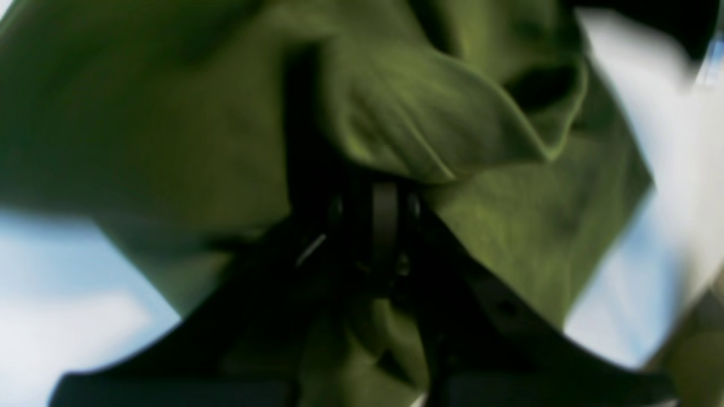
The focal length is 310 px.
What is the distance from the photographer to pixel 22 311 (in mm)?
89

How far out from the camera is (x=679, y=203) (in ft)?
0.624

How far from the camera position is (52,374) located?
3.56 inches

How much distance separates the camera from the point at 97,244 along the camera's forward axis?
9.2 cm

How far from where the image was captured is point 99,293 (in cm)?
9.5

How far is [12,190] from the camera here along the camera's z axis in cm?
8.3

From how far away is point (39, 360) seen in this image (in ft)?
0.294

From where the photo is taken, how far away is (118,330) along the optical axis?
96 millimetres

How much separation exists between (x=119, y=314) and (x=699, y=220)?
313 mm

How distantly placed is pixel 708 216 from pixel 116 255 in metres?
0.319

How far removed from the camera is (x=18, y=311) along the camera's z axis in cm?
8.9

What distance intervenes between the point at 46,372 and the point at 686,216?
0.322m

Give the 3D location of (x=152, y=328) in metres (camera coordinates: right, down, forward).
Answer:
(-0.070, 0.039, 0.099)

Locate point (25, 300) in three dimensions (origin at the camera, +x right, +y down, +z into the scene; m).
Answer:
(-0.102, 0.028, 0.089)

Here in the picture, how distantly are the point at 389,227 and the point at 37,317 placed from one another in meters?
0.110

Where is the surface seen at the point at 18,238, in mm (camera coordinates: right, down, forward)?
(-103, 9, 88)
